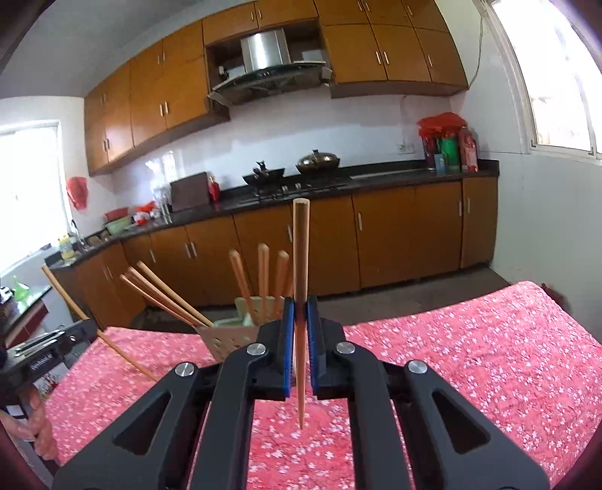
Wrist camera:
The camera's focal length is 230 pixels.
the point at (107, 219) behind the point at (443, 260) (depth) - 1.3 feet
the point at (420, 337) behind the point at (285, 357) (depth) - 1.0 feet
the point at (195, 296) behind the point at (388, 221) (depth) - 1.0 feet
depth of the point at (130, 127) - 4.8 feet
